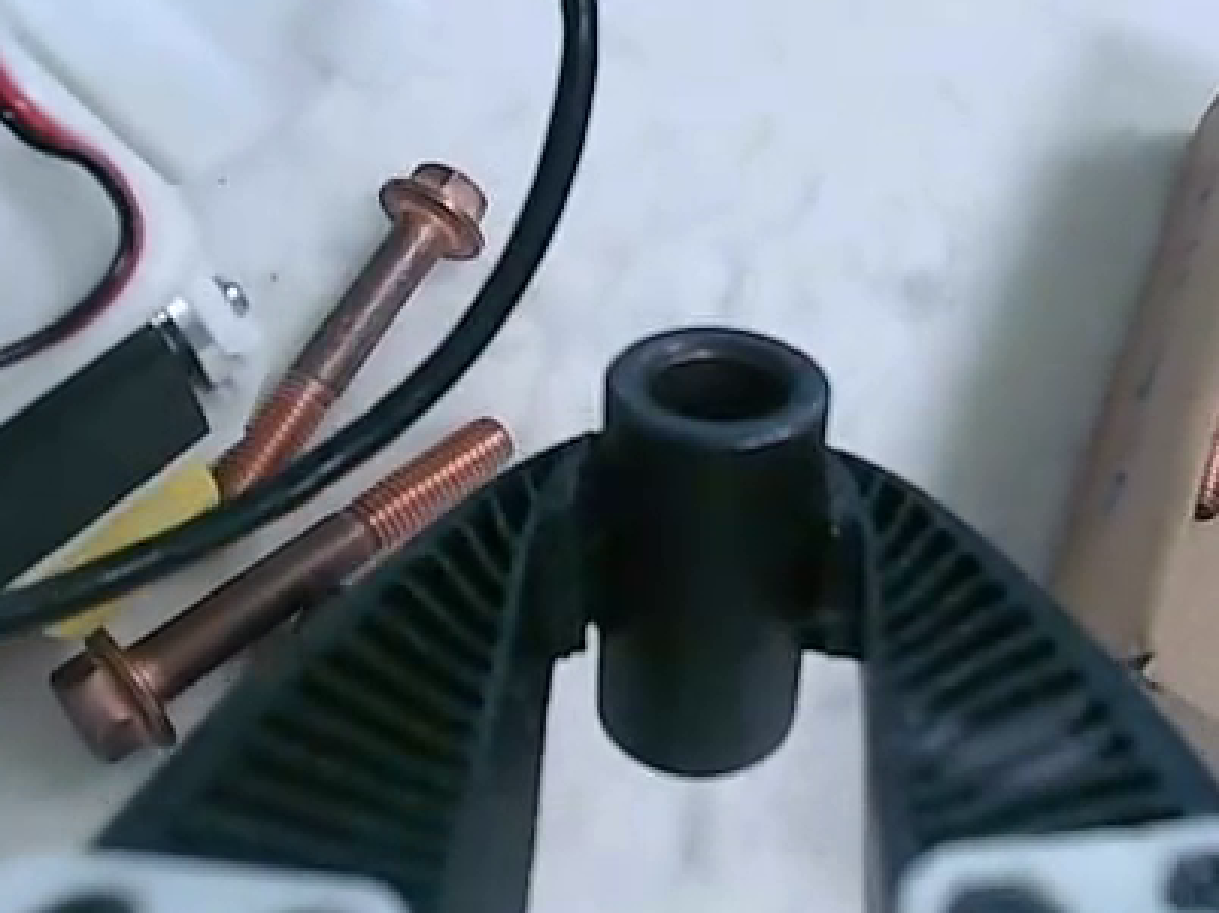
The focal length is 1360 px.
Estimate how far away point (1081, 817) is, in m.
0.083
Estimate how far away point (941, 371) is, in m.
0.261
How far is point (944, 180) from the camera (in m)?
0.286
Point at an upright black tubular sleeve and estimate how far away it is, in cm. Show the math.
Pixel: (714, 559)
Edges: (705, 329), (705, 774)
Apparent span = 774 - 329 = 445 px
Actual span: about 4.2 cm
Distance from the camera = focal length * actual span / apparent span = 1360 * 4.2 / 445 = 12.8 cm
